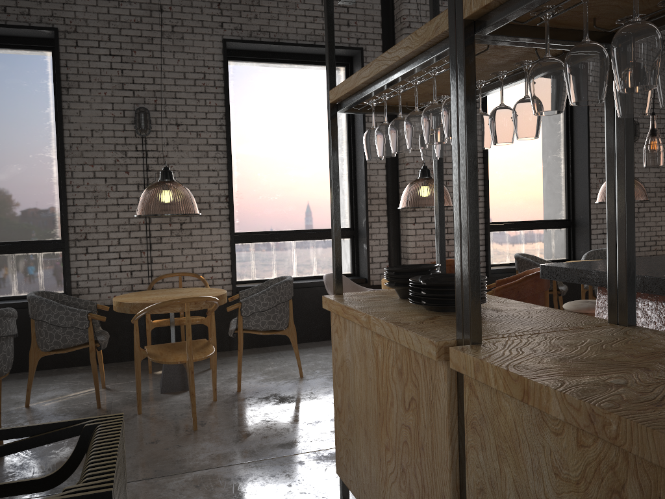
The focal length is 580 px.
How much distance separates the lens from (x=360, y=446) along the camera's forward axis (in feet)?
8.17

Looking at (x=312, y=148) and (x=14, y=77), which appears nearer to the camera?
(x=14, y=77)

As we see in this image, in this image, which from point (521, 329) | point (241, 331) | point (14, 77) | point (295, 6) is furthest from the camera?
point (295, 6)

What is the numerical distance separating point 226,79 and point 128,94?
3.33ft

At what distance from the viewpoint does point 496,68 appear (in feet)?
7.28

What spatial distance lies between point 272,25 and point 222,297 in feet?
10.6

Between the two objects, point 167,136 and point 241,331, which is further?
point 167,136

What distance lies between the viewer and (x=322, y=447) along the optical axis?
3560 millimetres

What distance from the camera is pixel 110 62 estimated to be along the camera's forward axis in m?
5.84

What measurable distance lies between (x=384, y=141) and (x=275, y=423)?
93.1 inches

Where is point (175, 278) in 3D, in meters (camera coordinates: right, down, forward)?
(-1.66, 0.43, 6.09)

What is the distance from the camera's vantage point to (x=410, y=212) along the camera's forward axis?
656 cm

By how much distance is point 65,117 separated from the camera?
5722mm

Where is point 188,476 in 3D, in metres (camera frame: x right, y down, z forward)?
(-0.81, 1.33, 3.21)

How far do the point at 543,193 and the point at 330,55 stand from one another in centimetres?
588

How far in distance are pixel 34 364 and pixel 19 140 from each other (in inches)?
99.6

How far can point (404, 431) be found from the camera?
2050 mm

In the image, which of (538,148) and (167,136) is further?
(538,148)

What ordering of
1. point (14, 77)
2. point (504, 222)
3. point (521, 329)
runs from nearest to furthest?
point (521, 329)
point (14, 77)
point (504, 222)

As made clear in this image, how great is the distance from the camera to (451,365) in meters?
1.65

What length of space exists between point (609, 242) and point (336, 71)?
546 centimetres

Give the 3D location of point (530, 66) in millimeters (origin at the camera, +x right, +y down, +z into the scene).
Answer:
(700, -605, 2038)

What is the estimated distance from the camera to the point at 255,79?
21.7 feet
